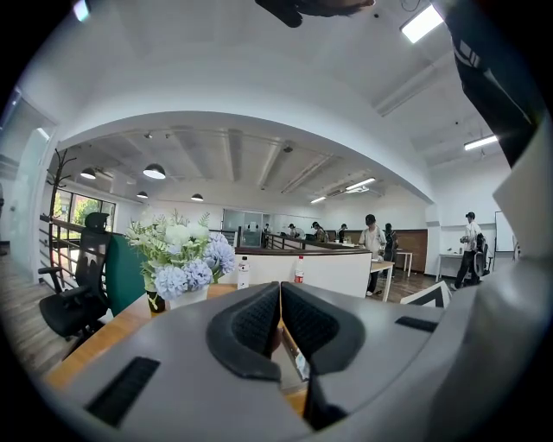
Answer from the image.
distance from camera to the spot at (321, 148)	135.4 cm
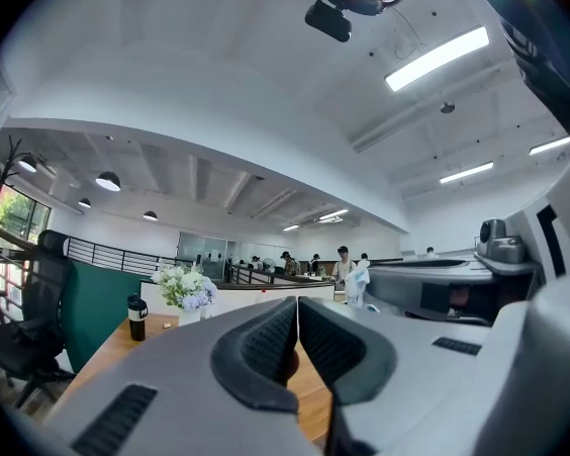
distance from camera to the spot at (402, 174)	309.9 cm
